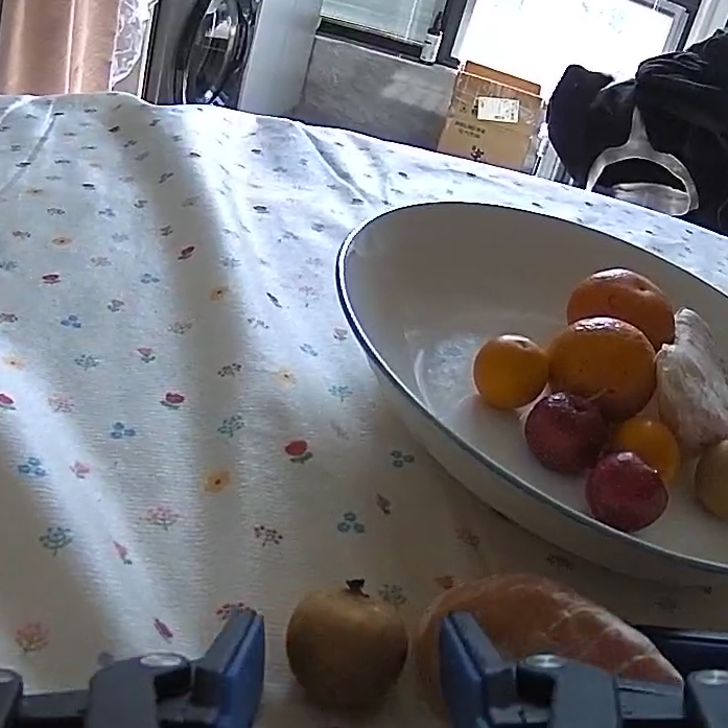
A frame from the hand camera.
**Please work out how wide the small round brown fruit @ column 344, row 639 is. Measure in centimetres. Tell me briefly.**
About 2.6 centimetres across.

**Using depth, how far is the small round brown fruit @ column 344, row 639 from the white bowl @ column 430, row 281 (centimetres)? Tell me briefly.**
I'd say 17.0 centimetres.

